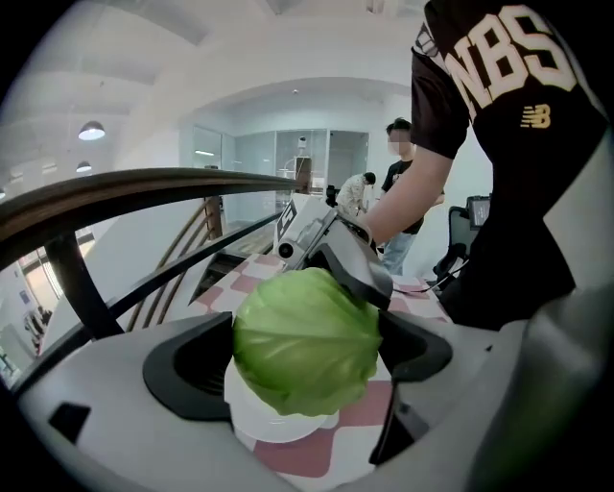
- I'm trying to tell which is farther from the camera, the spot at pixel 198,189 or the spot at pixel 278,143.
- Farther: the spot at pixel 278,143
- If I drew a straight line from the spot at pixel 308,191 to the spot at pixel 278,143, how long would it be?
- ~2.51 metres
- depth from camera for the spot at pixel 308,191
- The camera is 1.53 metres from the spot at pixel 308,191.
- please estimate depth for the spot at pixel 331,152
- Close to 3.21 metres.
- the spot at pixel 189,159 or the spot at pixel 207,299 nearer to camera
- The spot at pixel 207,299 is the nearer one.
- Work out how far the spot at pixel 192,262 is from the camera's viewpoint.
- Its depth is about 0.35 metres.
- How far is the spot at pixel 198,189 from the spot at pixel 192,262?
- They're about 0.20 metres apart.
